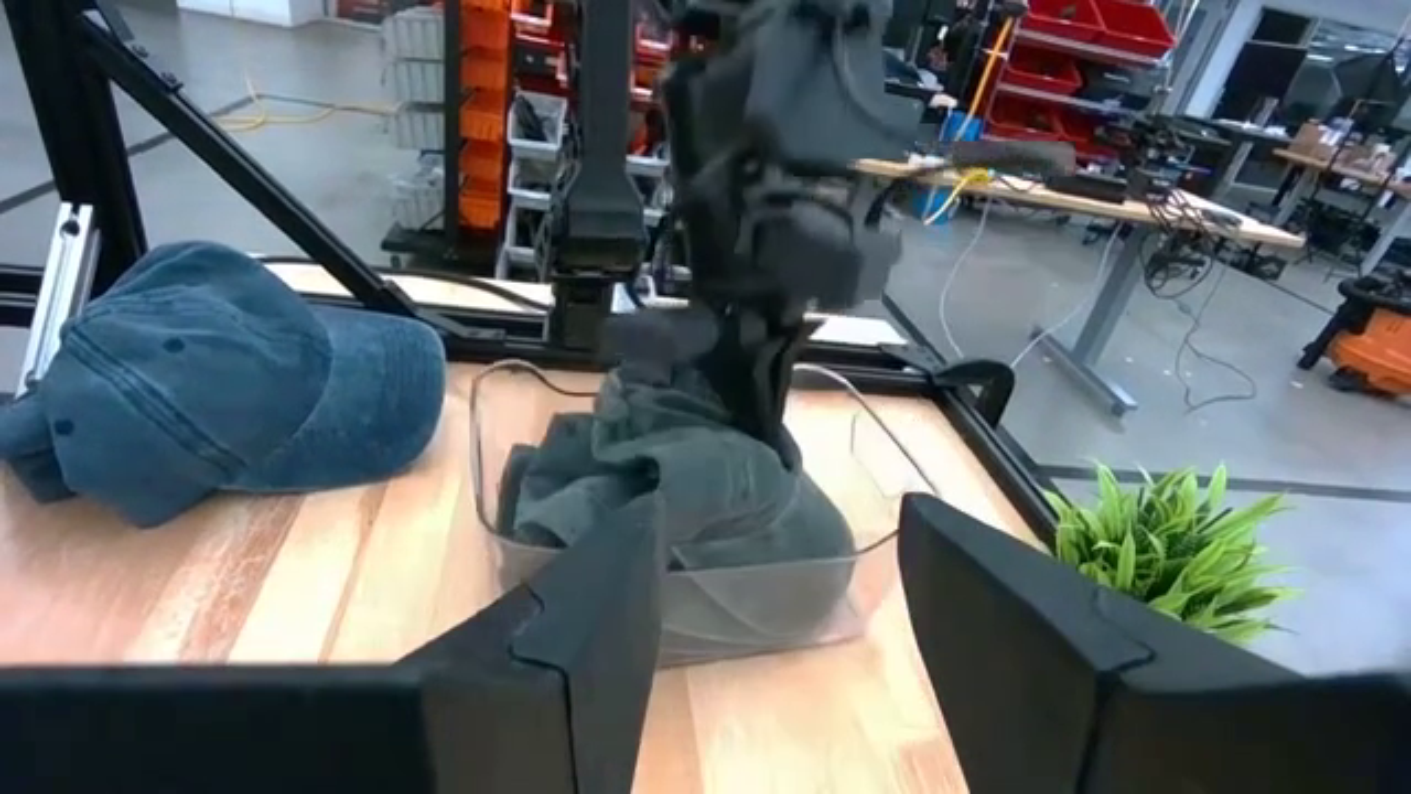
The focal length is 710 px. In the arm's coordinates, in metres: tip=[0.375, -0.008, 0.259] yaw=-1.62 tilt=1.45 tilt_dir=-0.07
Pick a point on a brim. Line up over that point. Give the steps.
Brim: pixel (364, 433)
Where the gripper would land: below the picture
Gap right in the picture: about -0.210 m
Gap up in the picture: about 0.319 m
Picture right, in the arm's axes = (cos(yaw), sin(yaw)) = (cos(-1.62), sin(-1.62)) = (-0.049, -0.999)
Picture up, in the arm's axes = (-sin(yaw), cos(yaw)) = (0.999, -0.049)
Move = gap right * picture right + gap up * picture up = -0.210 * (-0.049, -0.999) + 0.319 * (0.999, -0.049) = (0.329, 0.194) m
Target = tip + move = (0.375, -0.008) + (0.329, 0.194) = (0.704, 0.186) m
Length of the move = sqrt(0.329^2 + 0.194^2) = 0.382 m
Already lined up (within 0.02 m)? 0.382 >= 0.02, so no
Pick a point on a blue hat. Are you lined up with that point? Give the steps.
Blue hat: pixel (223, 387)
Where the gripper would land: below the picture
Gap right in the picture: about -0.273 m
Gap up in the picture: about 0.281 m
Picture right, in the arm's axes = (cos(yaw), sin(yaw)) = (cos(-1.62), sin(-1.62)) = (-0.049, -0.999)
Picture up, in the arm's axes = (-sin(yaw), cos(yaw)) = (0.999, -0.049)
Move = gap right * picture right + gap up * picture up = -0.273 * (-0.049, -0.999) + 0.281 * (0.999, -0.049) = (0.294, 0.259) m
Target = tip + move = (0.375, -0.008) + (0.294, 0.259) = (0.669, 0.251) m
Length of the move = sqrt(0.294^2 + 0.259^2) = 0.392 m
Lined up (within 0.02 m)? 0.392 >= 0.02, so no
